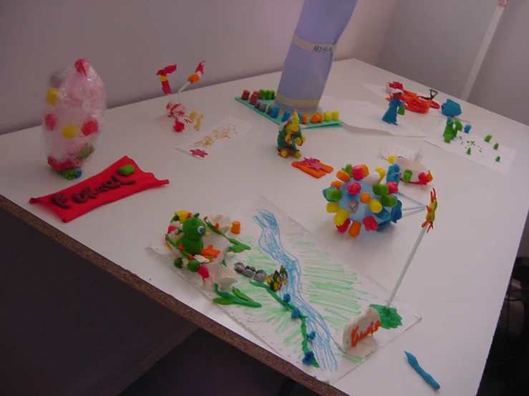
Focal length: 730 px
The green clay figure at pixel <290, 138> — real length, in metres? 0.08 m.
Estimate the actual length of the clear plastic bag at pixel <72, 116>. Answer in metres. 0.16 m.
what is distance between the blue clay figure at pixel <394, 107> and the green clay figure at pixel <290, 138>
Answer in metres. 0.40 m.
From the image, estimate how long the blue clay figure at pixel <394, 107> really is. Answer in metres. 0.07 m.
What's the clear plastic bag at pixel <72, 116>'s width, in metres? 0.08 m.
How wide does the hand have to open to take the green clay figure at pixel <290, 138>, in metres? 0.05 m.
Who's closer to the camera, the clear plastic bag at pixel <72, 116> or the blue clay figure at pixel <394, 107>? The clear plastic bag.
